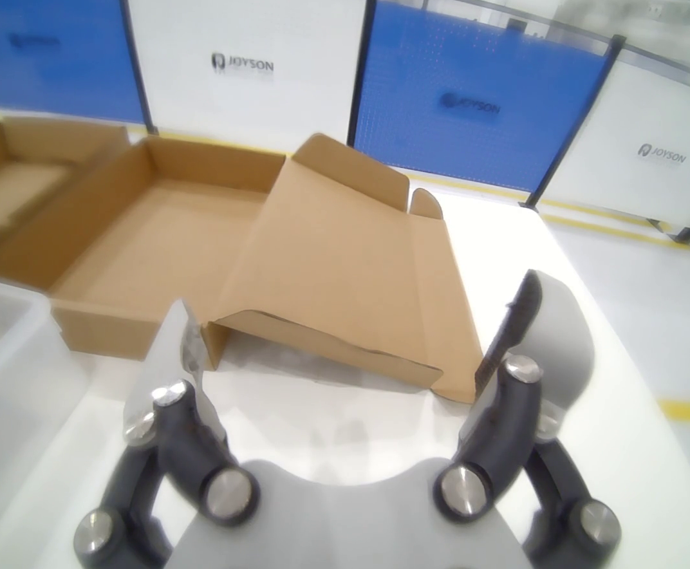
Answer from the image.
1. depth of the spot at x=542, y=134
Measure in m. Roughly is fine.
2.13 m
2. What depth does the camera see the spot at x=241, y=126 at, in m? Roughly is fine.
2.27 m
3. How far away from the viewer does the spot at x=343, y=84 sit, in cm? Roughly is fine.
201 cm
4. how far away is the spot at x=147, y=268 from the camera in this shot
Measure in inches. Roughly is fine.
14 in
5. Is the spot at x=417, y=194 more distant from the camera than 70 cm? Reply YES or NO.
NO
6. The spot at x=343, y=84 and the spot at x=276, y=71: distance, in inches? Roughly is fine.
17 in
